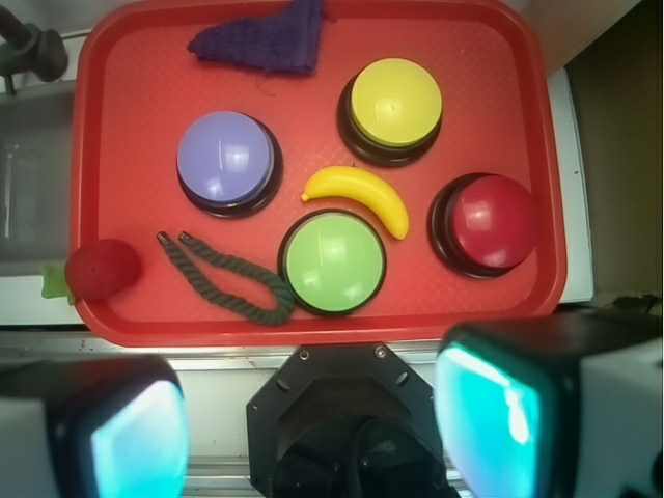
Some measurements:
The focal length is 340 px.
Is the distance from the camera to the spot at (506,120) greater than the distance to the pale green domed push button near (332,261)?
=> Yep.
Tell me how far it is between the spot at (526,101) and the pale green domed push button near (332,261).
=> They're about 9.2 inches apart.
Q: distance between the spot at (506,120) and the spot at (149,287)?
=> That's roughly 13.5 inches.
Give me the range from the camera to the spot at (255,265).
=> 10.9 inches from the camera.
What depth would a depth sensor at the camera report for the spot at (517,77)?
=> Roughly 11.8 inches from the viewpoint.
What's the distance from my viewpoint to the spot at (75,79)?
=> Somewhere near 11.4 inches.
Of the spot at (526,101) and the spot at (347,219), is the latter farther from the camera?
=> Nope.
